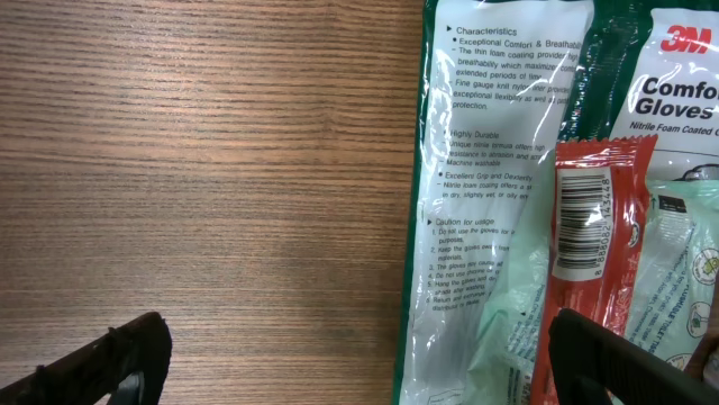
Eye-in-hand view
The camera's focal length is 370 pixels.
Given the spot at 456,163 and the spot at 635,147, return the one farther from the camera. the spot at 456,163
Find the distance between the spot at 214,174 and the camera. 142 mm
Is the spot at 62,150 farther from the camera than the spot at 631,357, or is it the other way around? the spot at 62,150
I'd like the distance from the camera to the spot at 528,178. 134 mm
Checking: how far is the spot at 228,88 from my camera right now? 134 mm
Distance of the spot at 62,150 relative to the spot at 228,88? 69 mm
